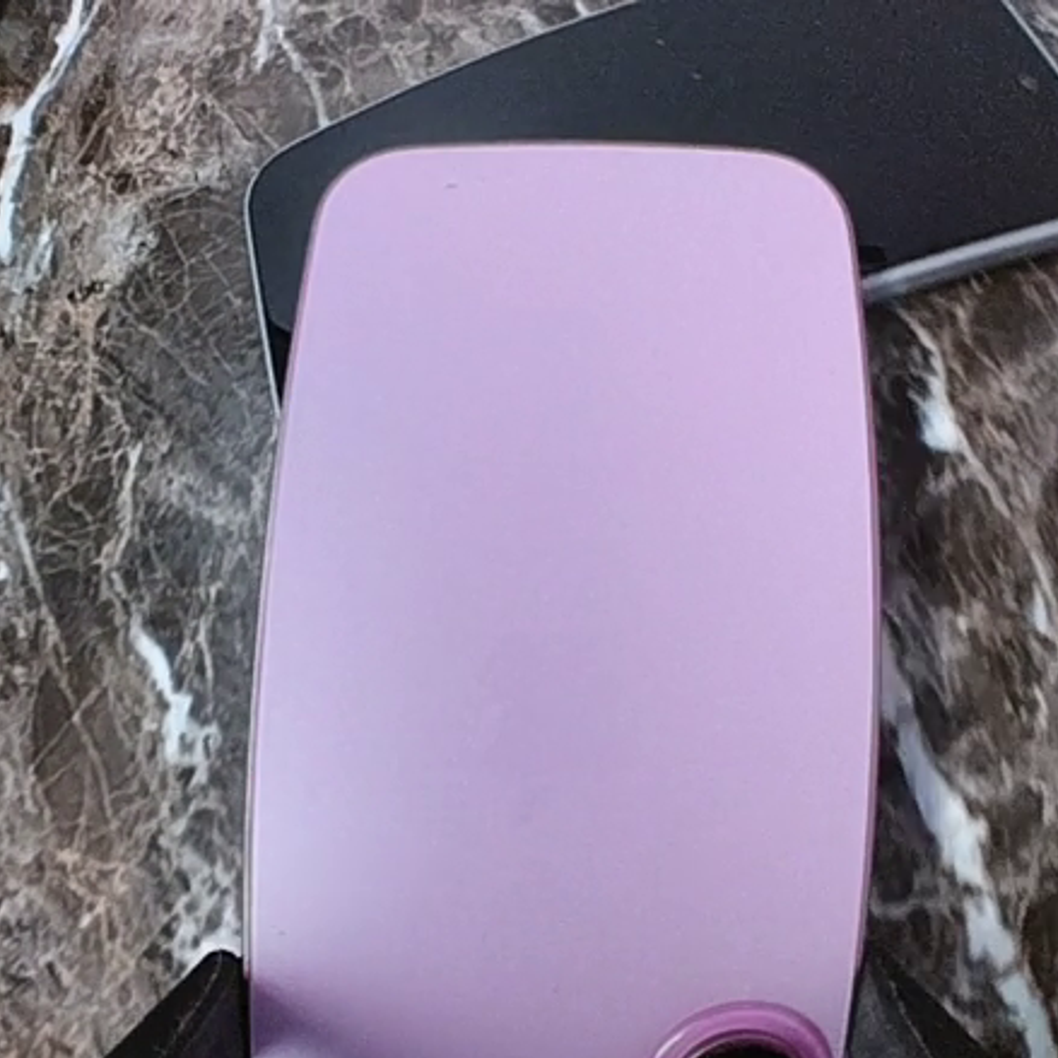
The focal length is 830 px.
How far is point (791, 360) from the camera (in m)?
0.091
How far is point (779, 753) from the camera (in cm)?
8.4
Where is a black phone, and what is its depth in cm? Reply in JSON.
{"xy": [970, 162], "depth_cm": 10.5}
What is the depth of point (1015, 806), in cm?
10.4
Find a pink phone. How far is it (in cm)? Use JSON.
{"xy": [567, 709], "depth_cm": 8.7}
